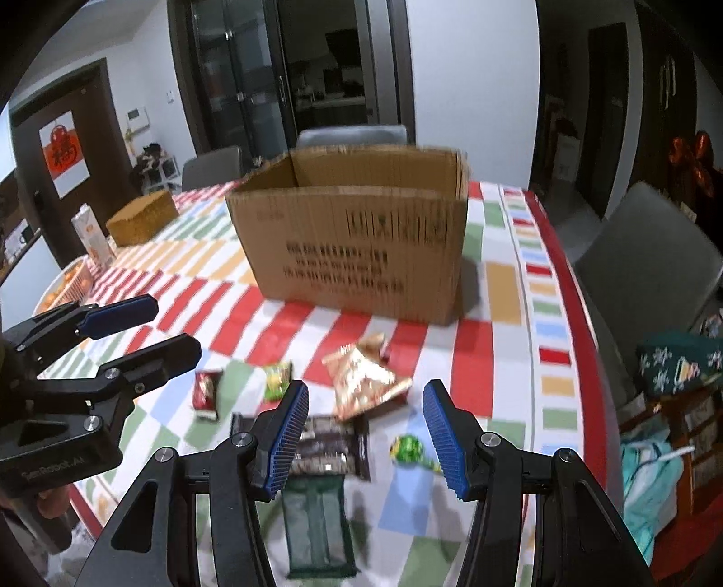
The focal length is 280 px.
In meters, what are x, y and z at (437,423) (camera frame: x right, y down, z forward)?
(0.028, 0.043, 0.099)

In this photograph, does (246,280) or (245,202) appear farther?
(246,280)

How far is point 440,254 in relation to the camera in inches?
8.73

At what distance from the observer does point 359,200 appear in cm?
20.6

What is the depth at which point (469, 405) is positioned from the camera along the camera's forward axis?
0.753 feet

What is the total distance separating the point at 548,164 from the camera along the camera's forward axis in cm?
248.1

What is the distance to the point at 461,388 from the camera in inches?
9.57

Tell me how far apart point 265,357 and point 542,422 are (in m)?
0.290

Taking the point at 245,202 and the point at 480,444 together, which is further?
the point at 245,202

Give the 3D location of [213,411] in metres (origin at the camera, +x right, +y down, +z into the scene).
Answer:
(-0.153, 0.101, 0.238)

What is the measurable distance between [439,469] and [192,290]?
426mm

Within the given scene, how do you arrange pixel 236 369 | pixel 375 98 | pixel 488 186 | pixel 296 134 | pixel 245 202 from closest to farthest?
pixel 245 202
pixel 236 369
pixel 488 186
pixel 375 98
pixel 296 134

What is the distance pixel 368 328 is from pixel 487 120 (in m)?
1.270

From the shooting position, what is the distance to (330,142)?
2.394ft

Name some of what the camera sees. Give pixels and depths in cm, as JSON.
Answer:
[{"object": "cardboard box", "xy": [357, 253], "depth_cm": 24.8}, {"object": "dark brown wrapper", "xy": [326, 447], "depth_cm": 20.2}, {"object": "dark green packet", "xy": [316, 524], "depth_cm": 16.3}, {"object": "green-yellow candy", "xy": [277, 382], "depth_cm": 24.8}, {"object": "small brown box", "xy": [143, 217], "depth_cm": 54.2}, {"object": "striped tablecloth", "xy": [493, 289], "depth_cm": 32.6}]

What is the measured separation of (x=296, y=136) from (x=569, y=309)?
169.7 cm

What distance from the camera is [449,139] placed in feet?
3.693

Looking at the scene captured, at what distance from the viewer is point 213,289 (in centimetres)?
38.3
